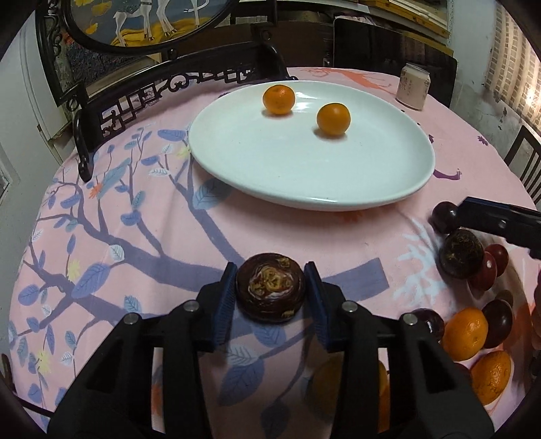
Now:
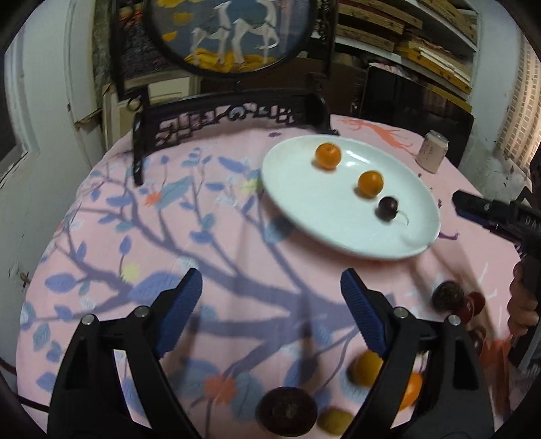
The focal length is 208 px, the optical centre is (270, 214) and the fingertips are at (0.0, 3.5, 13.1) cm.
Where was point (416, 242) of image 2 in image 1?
[403, 182]
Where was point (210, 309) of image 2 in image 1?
[133, 302]
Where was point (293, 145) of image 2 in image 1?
[238, 97]
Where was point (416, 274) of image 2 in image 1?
[409, 224]
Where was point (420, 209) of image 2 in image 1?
[404, 144]
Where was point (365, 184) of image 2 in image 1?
[325, 120]
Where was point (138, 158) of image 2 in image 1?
[82, 154]
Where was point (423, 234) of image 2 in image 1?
[412, 170]
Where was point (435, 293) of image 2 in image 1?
[442, 251]
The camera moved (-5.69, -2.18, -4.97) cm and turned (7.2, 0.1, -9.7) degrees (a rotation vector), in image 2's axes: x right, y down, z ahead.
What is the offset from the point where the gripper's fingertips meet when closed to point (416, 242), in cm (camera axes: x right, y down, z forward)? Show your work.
Same point in image 1: (403, 182)
Lens distortion: too large to triangulate
Depth: about 20.4 cm
Right of the camera: about 17.5 cm
Down from the camera: about 3.4 cm
Offset = (right, down, depth) - fingertips = (17.5, 3.4, 20.4) - (0.0, 3.5, 13.1) = (17.5, -0.1, 7.3) cm
Between the fingers? no
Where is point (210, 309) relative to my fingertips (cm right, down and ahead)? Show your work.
Same point in image 1: (133, 302)
Lens distortion: too large to triangulate
Depth: about 15.6 cm
Right of the camera: about -5.0 cm
Down from the camera: about 8.0 cm
Offset = (right, down, depth) - fingertips = (-5.0, 8.0, 15.6) - (0.0, 3.5, 13.1) = (-5.0, 4.5, 2.5) cm
Between the fingers? no
